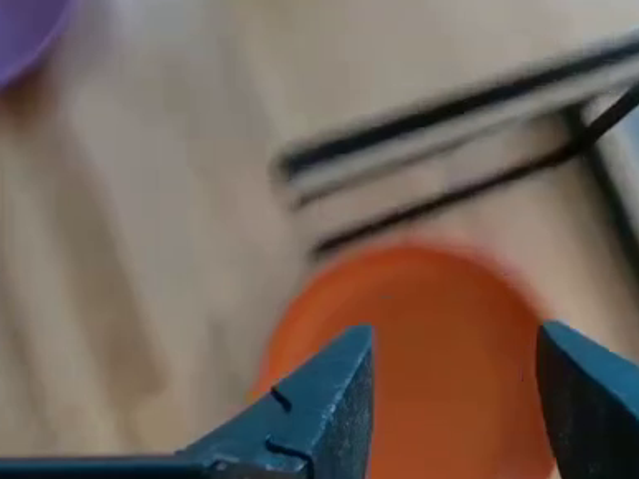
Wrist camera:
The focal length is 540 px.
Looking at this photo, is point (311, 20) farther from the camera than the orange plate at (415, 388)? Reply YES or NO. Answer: NO
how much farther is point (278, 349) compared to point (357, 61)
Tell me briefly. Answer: Taking point (357, 61) as the reference, point (278, 349) is farther away by 0.102 meters.
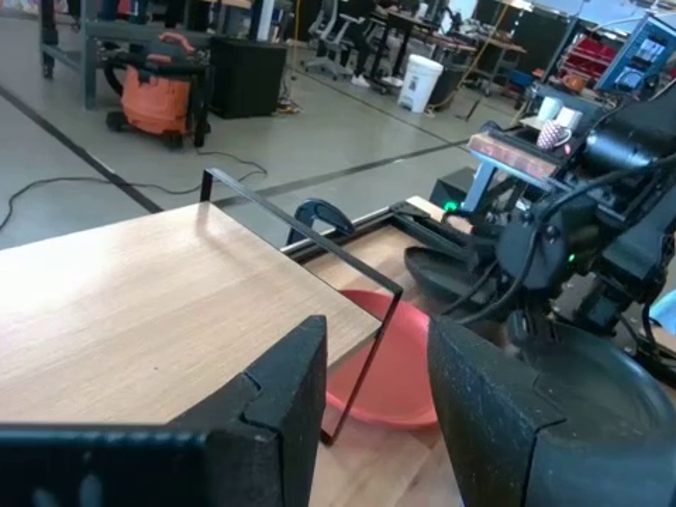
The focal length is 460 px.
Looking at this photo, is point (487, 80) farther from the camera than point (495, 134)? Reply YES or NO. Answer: YES
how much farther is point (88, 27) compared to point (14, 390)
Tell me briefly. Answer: Taking point (14, 390) as the reference, point (88, 27) is farther away by 2.515 meters.
